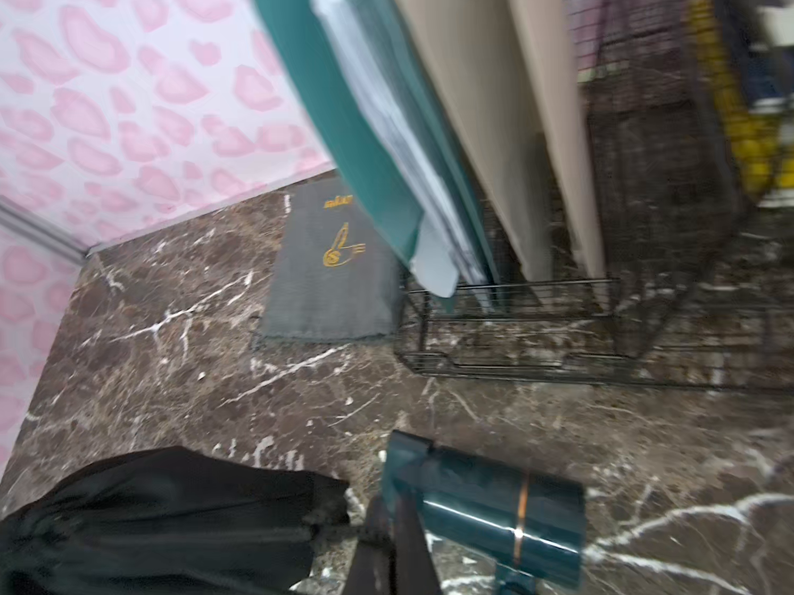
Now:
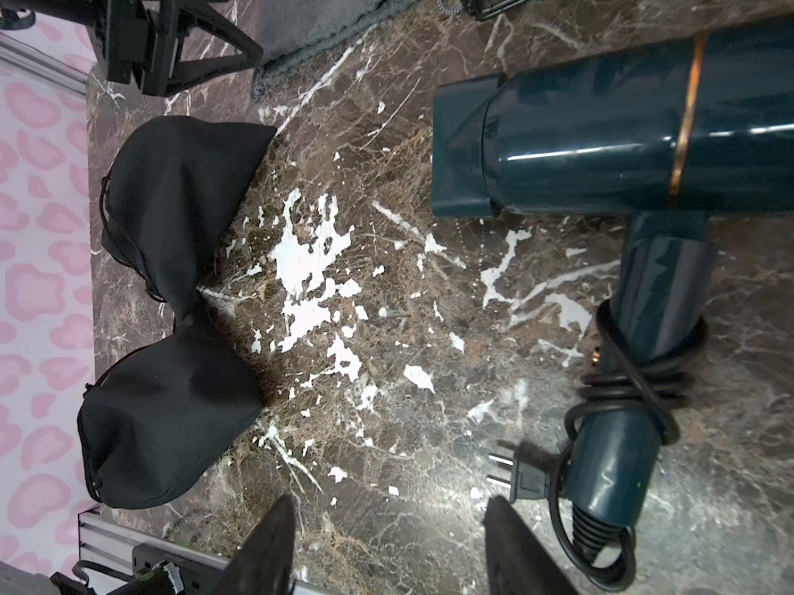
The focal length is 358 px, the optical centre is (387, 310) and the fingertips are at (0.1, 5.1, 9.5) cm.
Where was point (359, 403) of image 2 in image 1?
out of view
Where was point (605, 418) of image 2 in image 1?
out of view
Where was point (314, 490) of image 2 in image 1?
out of view
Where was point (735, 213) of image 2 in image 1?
[549, 576]
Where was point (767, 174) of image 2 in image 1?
[558, 567]
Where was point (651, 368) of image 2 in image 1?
out of view
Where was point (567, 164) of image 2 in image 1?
[462, 521]
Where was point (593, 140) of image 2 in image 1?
[476, 512]
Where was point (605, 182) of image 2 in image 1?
[482, 541]
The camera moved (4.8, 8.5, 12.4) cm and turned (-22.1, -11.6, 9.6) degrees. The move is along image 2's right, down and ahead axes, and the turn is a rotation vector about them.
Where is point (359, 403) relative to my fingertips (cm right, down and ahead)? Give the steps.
Same point in image 1: out of view, so can't triangulate
Depth ≈ 28.8 cm
Right of the camera ≈ -2.2 cm
Down from the camera ≈ 7.0 cm
From the fingertips = (right, down, depth) - fingertips = (-2.2, 7.0, 28.8) - (0.1, 5.1, 9.5) = (-2.3, 1.9, 19.3) cm
Is that point where the fingertips would close? no
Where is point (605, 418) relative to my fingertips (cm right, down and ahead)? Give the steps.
Same point in image 1: out of view, so can't triangulate
Depth ≈ 16.1 cm
Right of the camera ≈ 9.8 cm
Down from the camera ≈ 4.5 cm
From the fingertips = (right, down, depth) - fingertips = (9.8, 4.5, 16.1) - (0.1, 5.1, 9.5) = (9.7, -0.6, 6.6) cm
Is that point where the fingertips would close? no
